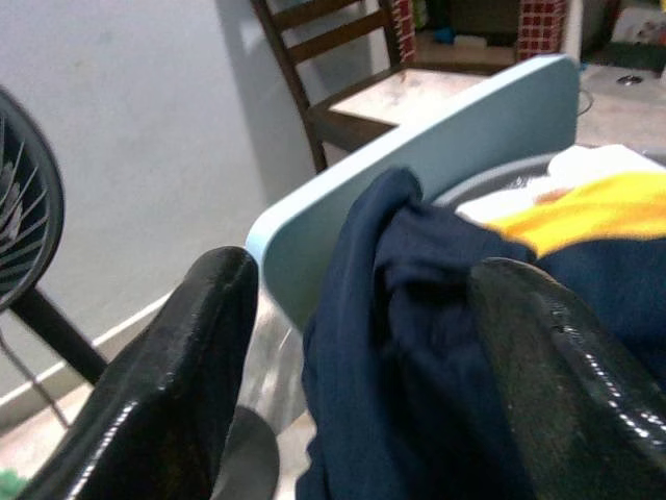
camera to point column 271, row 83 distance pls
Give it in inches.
39.9in from the camera.
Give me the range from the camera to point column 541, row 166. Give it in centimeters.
The camera is 33.4cm from point column 541, row 166.
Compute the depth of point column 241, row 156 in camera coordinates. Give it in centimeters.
Around 104.1cm.
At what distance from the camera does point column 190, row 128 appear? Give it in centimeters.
Its depth is about 94.2cm.
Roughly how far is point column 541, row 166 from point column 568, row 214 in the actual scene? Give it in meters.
That's roughly 0.129m.
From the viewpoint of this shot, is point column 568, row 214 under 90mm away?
no
